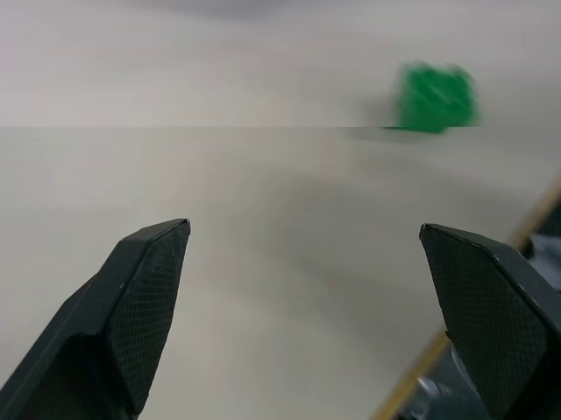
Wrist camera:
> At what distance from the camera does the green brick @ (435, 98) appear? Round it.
About 7 inches.
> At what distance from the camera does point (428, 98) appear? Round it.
About 7 inches.
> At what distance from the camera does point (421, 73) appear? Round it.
About 7 inches.
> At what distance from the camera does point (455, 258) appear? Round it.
About 3 inches.
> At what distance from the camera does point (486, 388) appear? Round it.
About 3 inches.
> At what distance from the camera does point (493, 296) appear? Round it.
About 3 inches.
